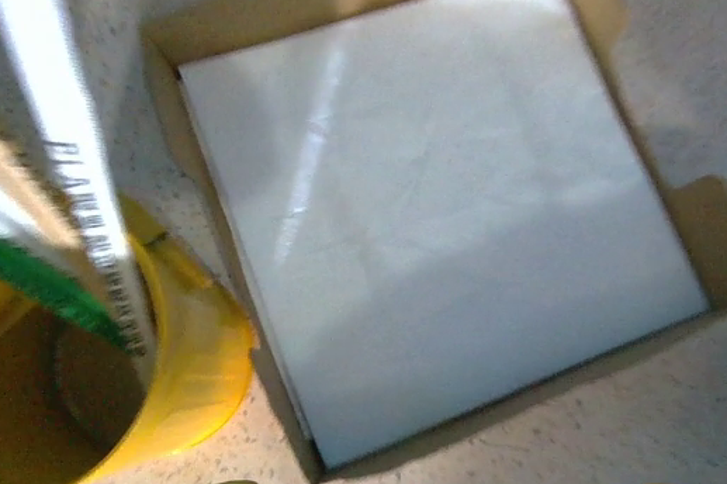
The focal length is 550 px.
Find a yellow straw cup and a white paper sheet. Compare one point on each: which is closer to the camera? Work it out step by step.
Yellow straw cup: pixel (44, 455), depth ≈ 20.7 cm
White paper sheet: pixel (454, 232), depth ≈ 26.8 cm
Comparison: 20.7 < 26.8
Closer to the camera: yellow straw cup
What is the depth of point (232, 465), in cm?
26.3
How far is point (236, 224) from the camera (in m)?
0.258
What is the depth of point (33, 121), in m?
0.273
